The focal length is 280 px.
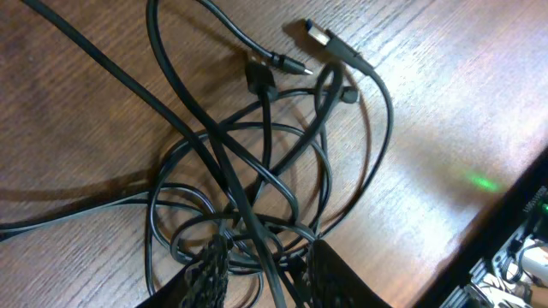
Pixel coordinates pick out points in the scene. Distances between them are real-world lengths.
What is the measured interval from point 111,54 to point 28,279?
0.12 meters

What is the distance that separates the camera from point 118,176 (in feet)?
0.44

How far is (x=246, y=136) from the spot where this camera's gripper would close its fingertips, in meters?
0.08

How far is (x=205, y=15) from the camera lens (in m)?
0.13

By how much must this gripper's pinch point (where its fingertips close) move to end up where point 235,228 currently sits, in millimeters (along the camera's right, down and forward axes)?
(-24, 13, 79)

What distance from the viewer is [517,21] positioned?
24.5 cm

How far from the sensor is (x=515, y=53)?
261 mm

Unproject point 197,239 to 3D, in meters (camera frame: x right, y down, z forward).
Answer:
(-0.047, 0.051, 0.168)

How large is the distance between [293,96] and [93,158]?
0.355 ft

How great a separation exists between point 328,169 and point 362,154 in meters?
0.04

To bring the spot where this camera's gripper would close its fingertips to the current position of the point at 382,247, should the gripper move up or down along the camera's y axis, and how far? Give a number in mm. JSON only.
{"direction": "down", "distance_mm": 57}

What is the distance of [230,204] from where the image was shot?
16.9 cm

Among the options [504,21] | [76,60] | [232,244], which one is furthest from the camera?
[504,21]

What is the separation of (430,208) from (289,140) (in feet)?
0.65

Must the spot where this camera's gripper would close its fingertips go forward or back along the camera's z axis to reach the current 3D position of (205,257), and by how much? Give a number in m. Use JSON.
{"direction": "back", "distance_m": 0.018}

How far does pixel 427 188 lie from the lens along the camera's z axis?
0.891 ft

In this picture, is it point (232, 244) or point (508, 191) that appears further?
point (508, 191)

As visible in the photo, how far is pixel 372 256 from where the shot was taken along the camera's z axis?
0.879ft

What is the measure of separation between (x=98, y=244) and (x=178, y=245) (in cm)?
4.1

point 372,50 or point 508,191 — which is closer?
point 372,50

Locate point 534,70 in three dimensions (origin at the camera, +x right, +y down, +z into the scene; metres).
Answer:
(0.272, -0.088, 0.288)

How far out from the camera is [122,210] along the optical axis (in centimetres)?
14.2

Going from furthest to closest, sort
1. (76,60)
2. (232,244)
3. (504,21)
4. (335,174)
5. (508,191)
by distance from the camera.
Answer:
1. (508,191)
2. (504,21)
3. (335,174)
4. (232,244)
5. (76,60)

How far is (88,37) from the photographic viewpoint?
4.39 inches

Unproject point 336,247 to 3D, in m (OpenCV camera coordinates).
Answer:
(0.052, 0.079, 0.235)

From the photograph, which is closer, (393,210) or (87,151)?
(87,151)

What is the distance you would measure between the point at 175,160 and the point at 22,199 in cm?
6.6
